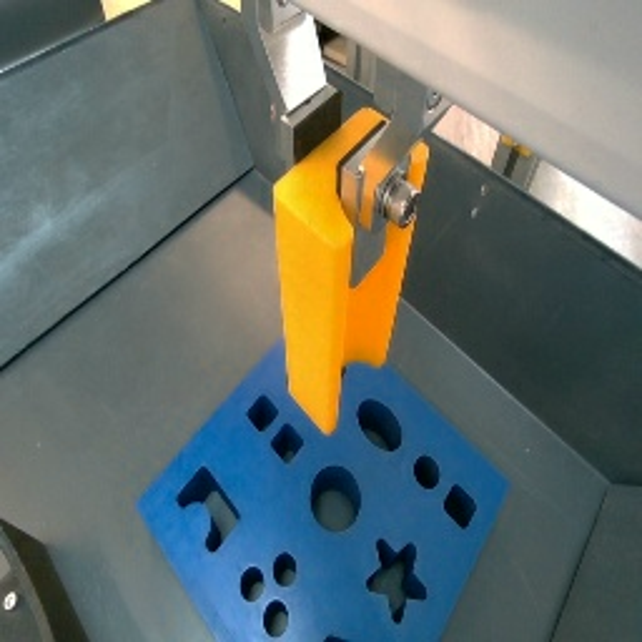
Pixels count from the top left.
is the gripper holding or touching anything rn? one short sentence It isn't visibly holding anything; the fingers are just hanging over the blue board.
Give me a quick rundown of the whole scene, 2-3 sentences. Orange gripper fingers on a metal mount hang down into a grey bin with sloped or upright walls. On the bin floor lies a flat blue board with cutouts, including round holes, squarish holes and a star. Nothing else is lying loose on the bin floor.
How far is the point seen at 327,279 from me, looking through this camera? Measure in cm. Roughly 12.6 cm from the viewpoint.
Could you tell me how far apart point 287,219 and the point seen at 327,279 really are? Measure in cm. My estimate is 2.0 cm.
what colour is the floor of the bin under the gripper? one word Grey
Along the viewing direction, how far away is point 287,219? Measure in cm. That's 12.7 cm.
